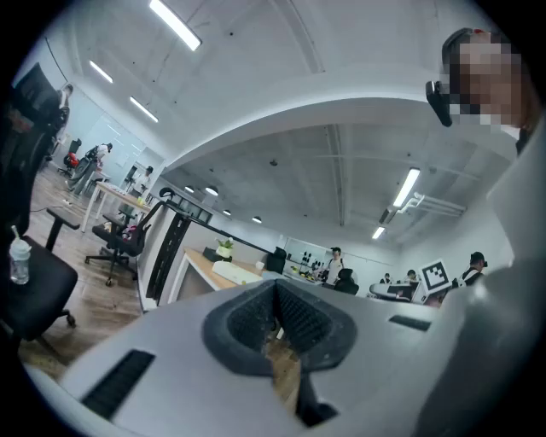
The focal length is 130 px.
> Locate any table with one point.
(197, 258)
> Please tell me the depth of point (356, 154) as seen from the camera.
7.4 ft
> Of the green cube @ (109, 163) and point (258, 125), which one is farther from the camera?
I can't spot any green cube.
